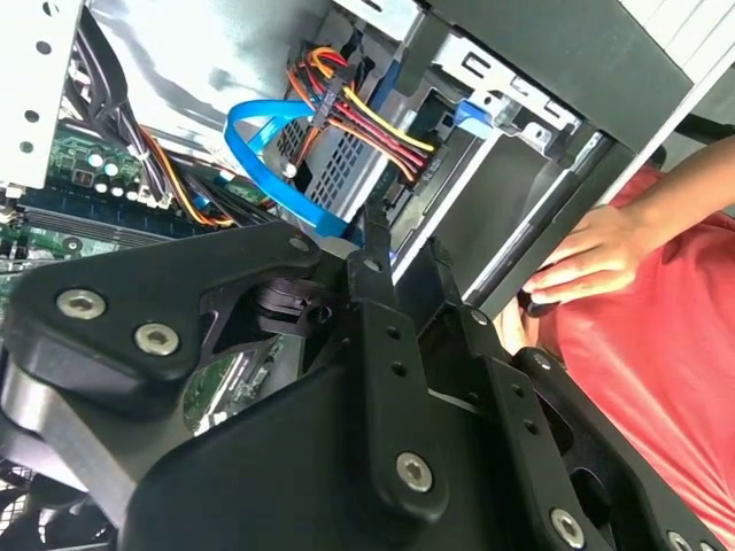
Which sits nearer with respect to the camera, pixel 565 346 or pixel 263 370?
pixel 263 370

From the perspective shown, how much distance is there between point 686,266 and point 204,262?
73.6 cm

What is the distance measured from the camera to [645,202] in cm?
53.4

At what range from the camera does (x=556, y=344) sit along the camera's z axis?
79.2 centimetres

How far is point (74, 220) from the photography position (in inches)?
10.86

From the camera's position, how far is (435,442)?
0.07 meters

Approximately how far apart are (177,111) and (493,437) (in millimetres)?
292

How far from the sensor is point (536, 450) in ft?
0.26

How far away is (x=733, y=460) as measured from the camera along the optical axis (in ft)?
1.86

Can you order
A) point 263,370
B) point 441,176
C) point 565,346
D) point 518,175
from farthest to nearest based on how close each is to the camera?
point 565,346 → point 263,370 → point 518,175 → point 441,176

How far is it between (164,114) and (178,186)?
74 millimetres

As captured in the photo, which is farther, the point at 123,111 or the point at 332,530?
the point at 123,111

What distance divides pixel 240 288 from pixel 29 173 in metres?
0.10

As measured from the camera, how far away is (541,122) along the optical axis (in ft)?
0.66

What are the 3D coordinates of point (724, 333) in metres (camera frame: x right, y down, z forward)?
(0.469, 0.080, 0.589)

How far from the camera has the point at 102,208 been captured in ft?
0.94

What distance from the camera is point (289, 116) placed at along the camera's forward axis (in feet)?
0.64

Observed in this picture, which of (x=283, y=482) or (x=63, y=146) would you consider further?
(x=63, y=146)

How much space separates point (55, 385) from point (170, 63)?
0.27 m

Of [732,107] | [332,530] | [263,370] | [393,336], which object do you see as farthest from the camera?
[732,107]

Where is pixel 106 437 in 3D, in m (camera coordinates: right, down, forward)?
(-0.037, 0.024, 0.064)

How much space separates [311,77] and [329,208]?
69 mm

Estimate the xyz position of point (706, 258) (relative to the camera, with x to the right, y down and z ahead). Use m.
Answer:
(0.479, -0.019, 0.632)
